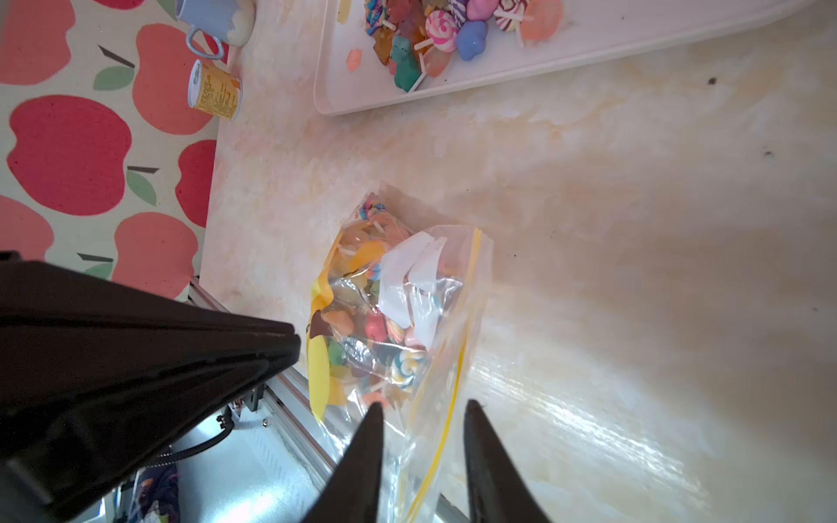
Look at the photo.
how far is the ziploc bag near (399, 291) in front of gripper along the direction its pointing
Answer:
Still 0.065 meters.
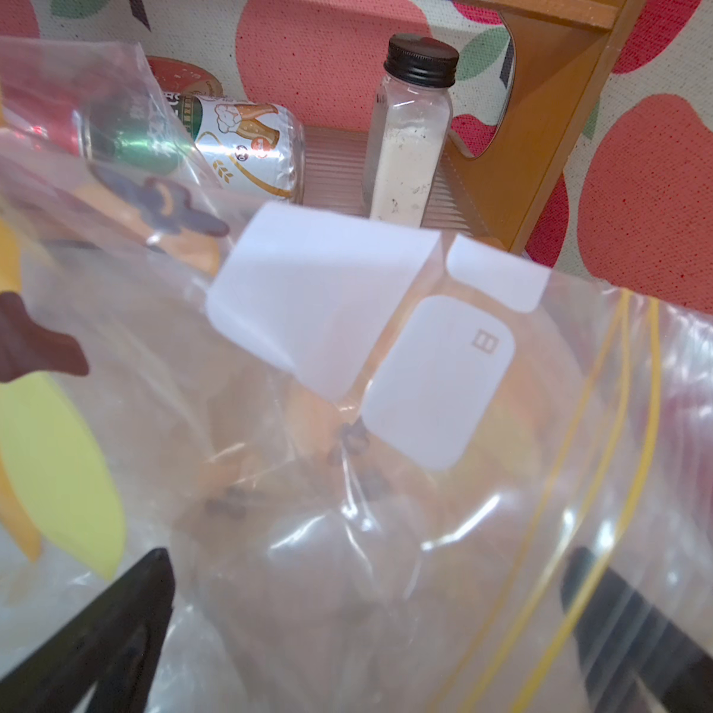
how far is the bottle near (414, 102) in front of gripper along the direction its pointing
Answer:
Still 0.209 meters.
